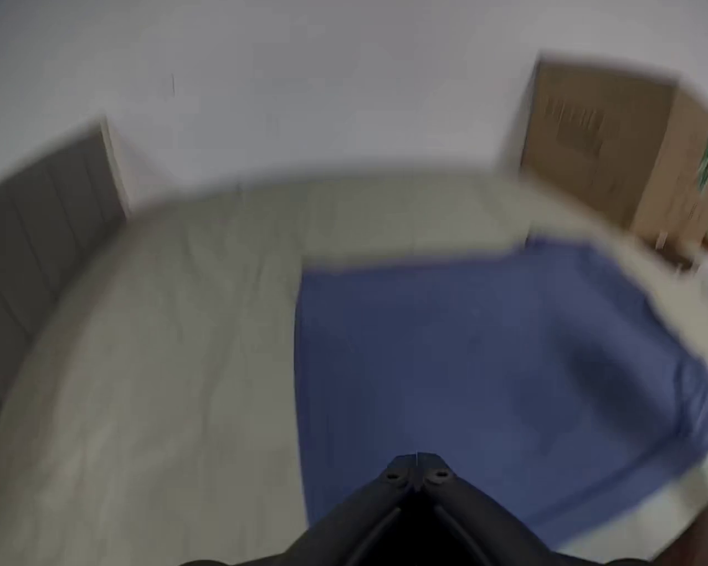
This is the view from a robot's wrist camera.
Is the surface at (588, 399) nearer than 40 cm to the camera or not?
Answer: Yes
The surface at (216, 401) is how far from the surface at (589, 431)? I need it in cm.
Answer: 37.6 cm
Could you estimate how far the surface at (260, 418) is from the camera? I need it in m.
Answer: 0.272 m
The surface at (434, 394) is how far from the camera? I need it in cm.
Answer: 27.9 cm
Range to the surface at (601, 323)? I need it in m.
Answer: 0.330 m
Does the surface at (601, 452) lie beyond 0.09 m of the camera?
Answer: Yes
